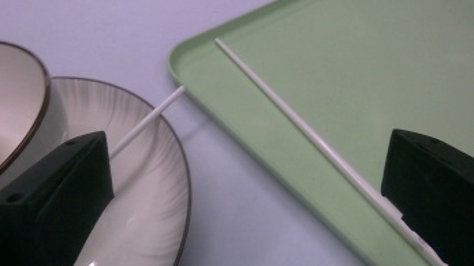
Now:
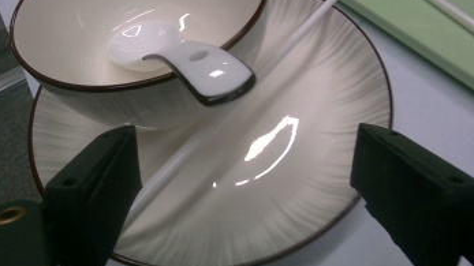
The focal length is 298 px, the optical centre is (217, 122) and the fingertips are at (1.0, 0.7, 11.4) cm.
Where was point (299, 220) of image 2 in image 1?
out of view
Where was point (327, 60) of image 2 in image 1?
[155, 169]
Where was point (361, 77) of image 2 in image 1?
[175, 193]
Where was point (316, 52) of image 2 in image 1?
[149, 159]
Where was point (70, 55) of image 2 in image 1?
out of view
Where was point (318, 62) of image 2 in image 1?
[149, 170]
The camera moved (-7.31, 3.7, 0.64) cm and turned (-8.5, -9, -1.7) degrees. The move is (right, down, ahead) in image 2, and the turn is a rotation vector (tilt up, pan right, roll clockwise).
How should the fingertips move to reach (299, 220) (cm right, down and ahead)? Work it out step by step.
Match in image 1: out of view, so can't triangulate
Depth: about 12.4 cm
Right of the camera = (x - centre x) * depth / focal length = (299 - 217) * 12.4 / 298 = 3.4 cm
Down from the camera = (y - centre y) * depth / focal length = (220 - 122) * 12.4 / 298 = 4.1 cm
Offset = (right, down, depth) - fingertips = (3.4, 4.1, 12.4) - (1.0, 0.7, 11.4) = (2.4, 3.4, 1.0) cm
If I closed now, would that point be between the fingertips? no
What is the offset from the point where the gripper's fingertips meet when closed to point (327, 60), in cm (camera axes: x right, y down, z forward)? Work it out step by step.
Match in image 1: (155, 169)
Lens distortion: small
Without the rotation = (155, 169) rotated by (8.5, 9, 1.7) degrees = (203, 123)
Shift in x = 203 - 327 = -124 px
Pixels from centre = 203 - 217 = -14 px
Depth = (focal length * move right - pixels from centre * move ahead) / shift = (298 * (-7.31) - (-14) * 0.64) / (-124) = (-2178.38 - (-8.96)) / (-124) = -2169.42 / (-124) = 17.5 cm
Right of the camera = (x - centre x) * depth / focal length = (327 - 217) * 17.5 / 298 = 6.5 cm
Down from the camera = (y - centre y) * depth / focal length = (60 - 122) * 17.5 / 298 = -3.6 cm
Offset = (right, down, depth) - fingertips = (6.5, -3.6, 17.5) - (1.0, 0.7, 11.4) = (5.5, -4.3, 6.1) cm
If I closed now, would that point be between the fingertips? no
